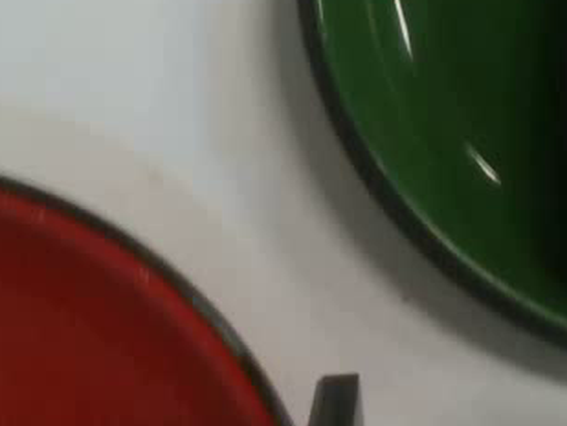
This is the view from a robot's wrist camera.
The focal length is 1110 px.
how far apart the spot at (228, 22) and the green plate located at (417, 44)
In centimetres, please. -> 5.5cm
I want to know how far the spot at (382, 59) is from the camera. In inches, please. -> 11.5in
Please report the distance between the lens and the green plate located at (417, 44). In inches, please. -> 11.8in
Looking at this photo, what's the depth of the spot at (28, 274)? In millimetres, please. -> 290mm
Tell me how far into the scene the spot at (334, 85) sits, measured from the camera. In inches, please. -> 10.8in
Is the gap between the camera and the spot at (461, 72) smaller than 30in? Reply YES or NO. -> YES
